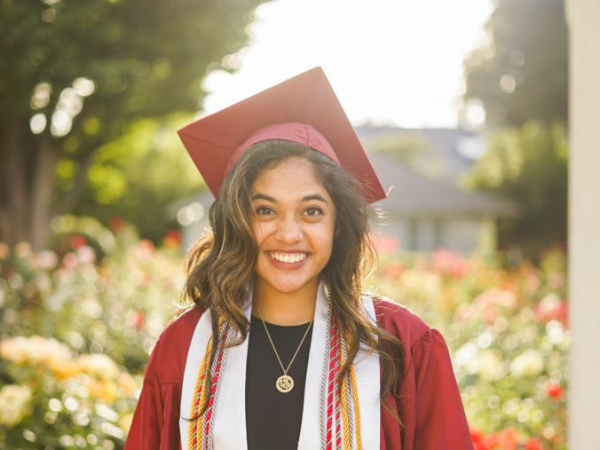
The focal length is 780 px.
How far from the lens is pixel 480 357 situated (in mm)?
5289

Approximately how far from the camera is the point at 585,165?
9.63 feet

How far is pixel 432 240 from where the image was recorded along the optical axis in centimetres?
2531

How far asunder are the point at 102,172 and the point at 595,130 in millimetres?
21244

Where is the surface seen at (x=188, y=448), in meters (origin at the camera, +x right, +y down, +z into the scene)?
(-0.27, 0.54, 1.87)

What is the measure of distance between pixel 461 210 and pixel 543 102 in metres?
4.66

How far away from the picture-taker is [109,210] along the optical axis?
78.3 feet

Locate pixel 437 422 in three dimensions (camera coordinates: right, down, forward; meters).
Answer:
(0.33, 0.47, 1.86)

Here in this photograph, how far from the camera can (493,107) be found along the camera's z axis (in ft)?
79.1

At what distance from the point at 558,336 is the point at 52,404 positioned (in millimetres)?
3940

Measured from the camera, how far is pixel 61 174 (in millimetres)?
18301

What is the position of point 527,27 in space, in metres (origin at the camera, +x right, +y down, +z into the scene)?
(5.92, -5.13, 20.25)

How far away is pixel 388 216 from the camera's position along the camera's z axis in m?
2.28

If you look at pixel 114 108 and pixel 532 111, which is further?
pixel 532 111

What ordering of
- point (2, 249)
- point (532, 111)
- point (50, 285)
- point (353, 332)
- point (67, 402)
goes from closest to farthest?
point (353, 332) < point (67, 402) < point (50, 285) < point (2, 249) < point (532, 111)

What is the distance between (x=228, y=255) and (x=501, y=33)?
833 inches

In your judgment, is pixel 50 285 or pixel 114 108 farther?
pixel 114 108

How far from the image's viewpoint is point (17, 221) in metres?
12.6

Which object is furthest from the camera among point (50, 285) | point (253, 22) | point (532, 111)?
point (532, 111)

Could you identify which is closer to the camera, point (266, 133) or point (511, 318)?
point (266, 133)

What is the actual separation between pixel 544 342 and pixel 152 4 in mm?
7191

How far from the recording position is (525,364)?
16.6 ft

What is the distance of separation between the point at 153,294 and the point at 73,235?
9.09 m
